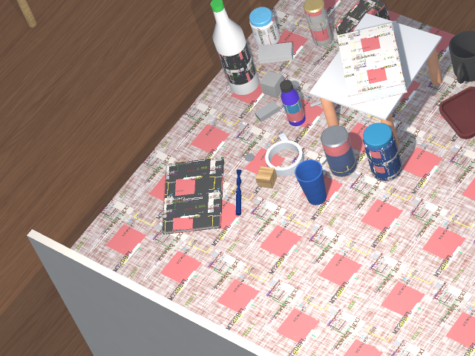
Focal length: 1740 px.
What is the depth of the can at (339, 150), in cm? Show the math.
True size ≈ 6.6 cm
Edge pixels: (325, 155), (352, 146)
Size in the image = √((352 - 325)² + (155 - 146)²) = 28 px
Distance = focal length · true size / size in the image = 1740 · 6.6 / 28 = 410.1 cm
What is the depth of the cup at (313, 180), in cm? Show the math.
True size ≈ 5.8 cm
Edge pixels: (301, 187), (323, 176)
Size in the image = √((323 - 301)² + (187 - 176)²) = 25 px
Distance = focal length · true size / size in the image = 1740 · 5.8 / 25 = 403.7 cm
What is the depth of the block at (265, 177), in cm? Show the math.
True size ≈ 4.8 cm
Edge pixels: (264, 187), (267, 167)
Size in the image = √((267 - 264)² + (187 - 167)²) = 20 px
Distance = focal length · true size / size in the image = 1740 · 4.8 / 20 = 417.6 cm
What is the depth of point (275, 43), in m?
4.461
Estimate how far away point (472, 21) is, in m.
5.382
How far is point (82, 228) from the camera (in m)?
5.239
